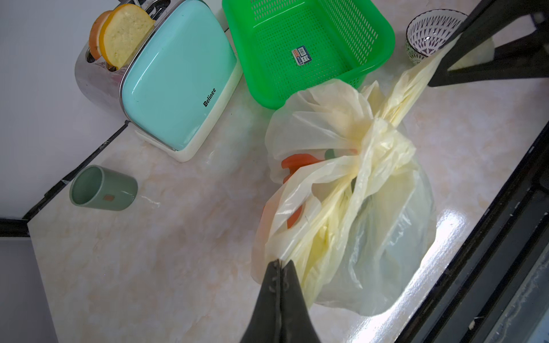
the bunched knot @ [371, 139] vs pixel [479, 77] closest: The bunched knot @ [371, 139].
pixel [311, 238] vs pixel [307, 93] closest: Pixel [311, 238].
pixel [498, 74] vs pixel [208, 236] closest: Pixel [498, 74].
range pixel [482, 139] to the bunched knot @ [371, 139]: 38.0 centimetres.
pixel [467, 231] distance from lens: 30.0 centimetres.
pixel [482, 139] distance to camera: 33.7 centimetres.
